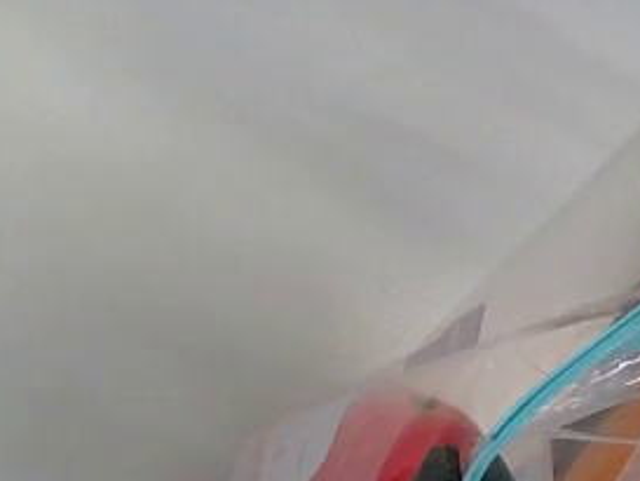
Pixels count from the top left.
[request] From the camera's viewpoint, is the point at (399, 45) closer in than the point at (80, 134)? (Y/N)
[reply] N.
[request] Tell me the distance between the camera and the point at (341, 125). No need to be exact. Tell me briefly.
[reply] 50 centimeters.
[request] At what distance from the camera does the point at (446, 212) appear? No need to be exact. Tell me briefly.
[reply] 49 centimeters.
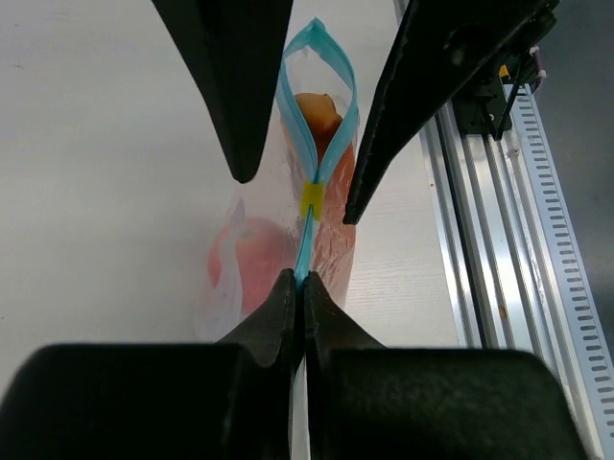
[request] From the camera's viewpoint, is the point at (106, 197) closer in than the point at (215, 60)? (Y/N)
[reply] N.
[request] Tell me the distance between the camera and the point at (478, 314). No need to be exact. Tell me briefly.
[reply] 41 centimeters.
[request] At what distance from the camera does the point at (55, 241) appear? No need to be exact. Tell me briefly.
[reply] 39 centimeters.
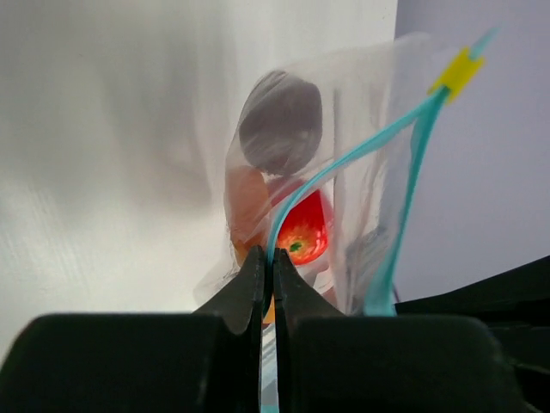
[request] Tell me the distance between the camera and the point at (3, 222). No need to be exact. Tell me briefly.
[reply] 25 centimeters.
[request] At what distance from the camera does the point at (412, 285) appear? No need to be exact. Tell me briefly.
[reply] 89 centimeters.
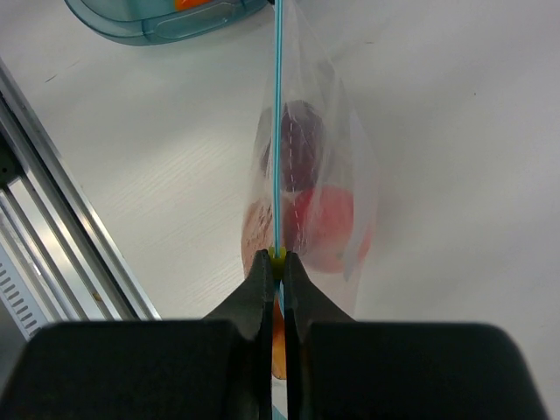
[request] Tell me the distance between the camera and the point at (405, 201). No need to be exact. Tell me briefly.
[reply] 40 centimeters.
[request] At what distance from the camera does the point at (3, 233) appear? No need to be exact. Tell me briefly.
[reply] 44 centimeters.
